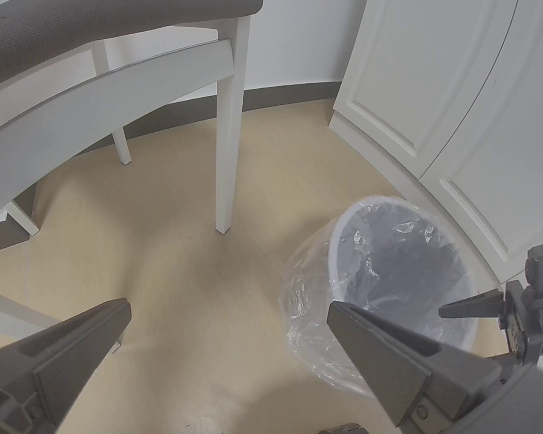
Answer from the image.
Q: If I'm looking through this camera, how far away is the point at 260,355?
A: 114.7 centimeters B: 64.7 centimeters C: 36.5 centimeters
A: C
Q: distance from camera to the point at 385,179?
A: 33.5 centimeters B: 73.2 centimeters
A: B
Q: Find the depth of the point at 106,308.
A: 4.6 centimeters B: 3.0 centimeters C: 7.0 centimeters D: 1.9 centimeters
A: C
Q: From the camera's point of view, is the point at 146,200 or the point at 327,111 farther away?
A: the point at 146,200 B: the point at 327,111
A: B
